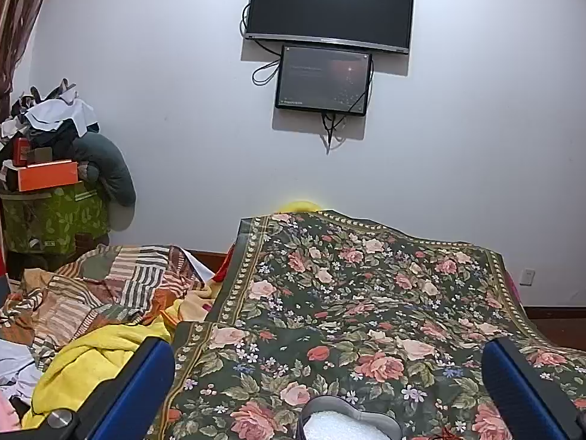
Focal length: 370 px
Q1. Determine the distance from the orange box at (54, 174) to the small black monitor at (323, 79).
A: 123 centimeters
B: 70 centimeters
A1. A

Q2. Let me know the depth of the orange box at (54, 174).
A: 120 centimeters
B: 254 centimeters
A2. A

